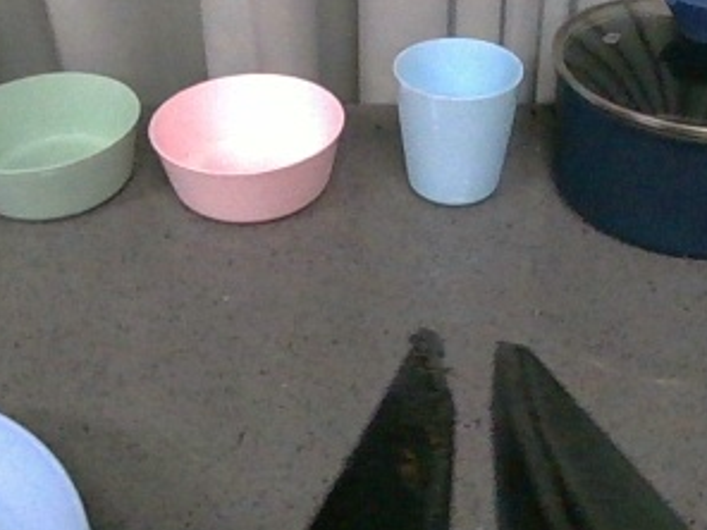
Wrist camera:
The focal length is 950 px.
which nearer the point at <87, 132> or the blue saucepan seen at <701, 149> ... blue saucepan seen at <701, 149>
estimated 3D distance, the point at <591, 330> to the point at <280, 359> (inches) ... 6.2
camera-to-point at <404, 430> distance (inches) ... 3.3
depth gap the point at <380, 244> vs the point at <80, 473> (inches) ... 4.8
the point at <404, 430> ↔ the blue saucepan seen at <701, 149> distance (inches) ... 17.5
